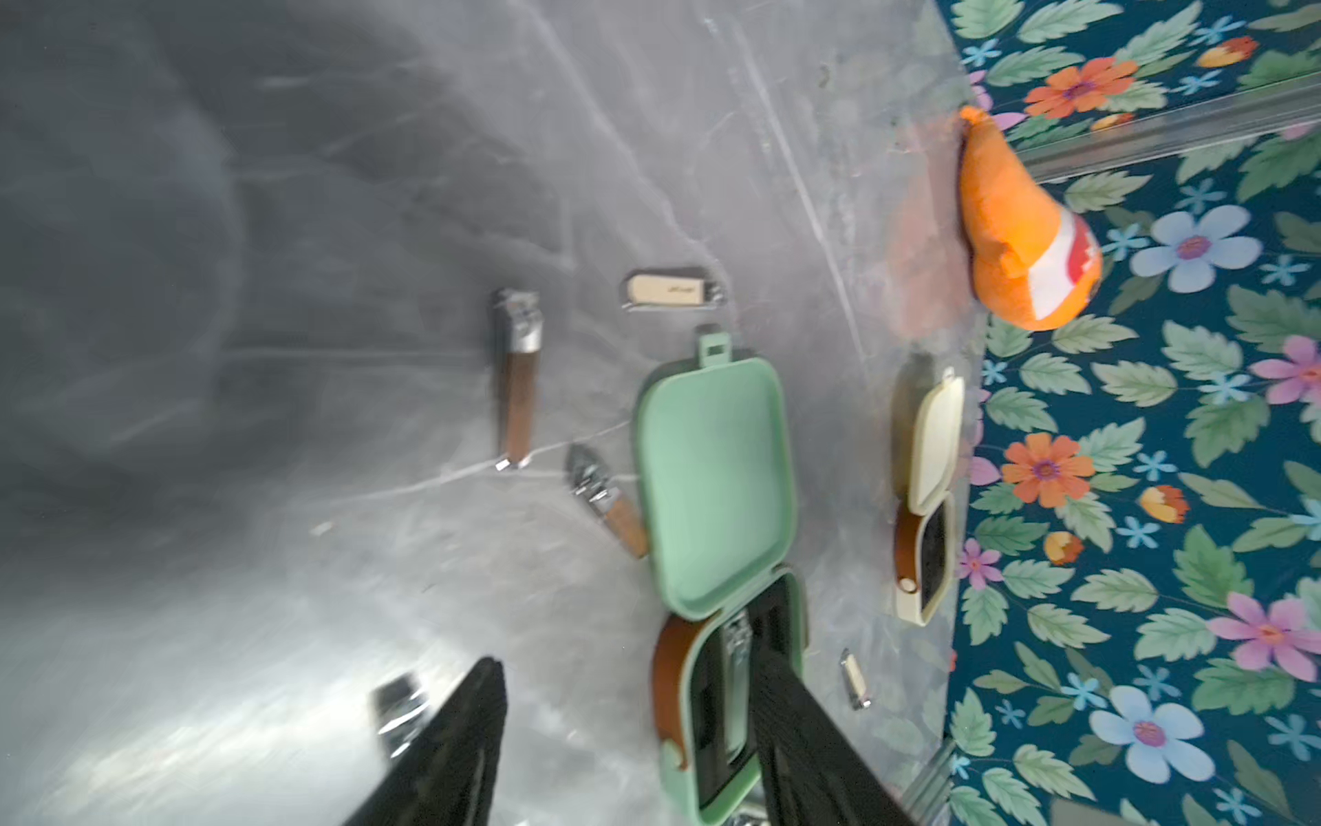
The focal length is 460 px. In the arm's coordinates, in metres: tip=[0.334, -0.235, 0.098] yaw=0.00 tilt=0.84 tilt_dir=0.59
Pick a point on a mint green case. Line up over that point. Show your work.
Mint green case: pixel (715, 485)
Spot straight below the gripper: (470, 569)
Error right in the picture ~ 0.128 m
Error up in the picture ~ 0.011 m
Picture right, in the arm's axes = (cos(yaw), sin(yaw)) = (cos(0.00), sin(0.00)) = (1.000, 0.000)
Picture up, in the arm's axes = (-sin(yaw), cos(yaw)) = (0.000, 1.000)
Move = error right * picture right + error up * picture up = 0.128 * (1.000, 0.000) + 0.011 * (0.000, 1.000) = (0.128, 0.011) m
New position = tip + move = (0.334, -0.235) + (0.128, 0.011) = (0.462, -0.224) m
Length of the move = sqrt(0.128**2 + 0.011**2) = 0.128 m
Lined up before moving (within 0.02 m)? 0.128 >= 0.02, so no
